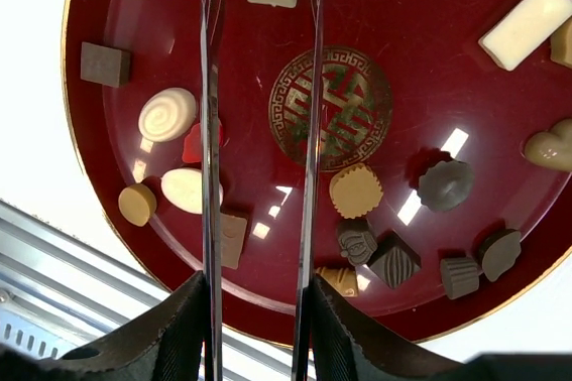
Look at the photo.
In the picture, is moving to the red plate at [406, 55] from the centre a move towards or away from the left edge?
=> away from
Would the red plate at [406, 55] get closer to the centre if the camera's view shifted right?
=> yes
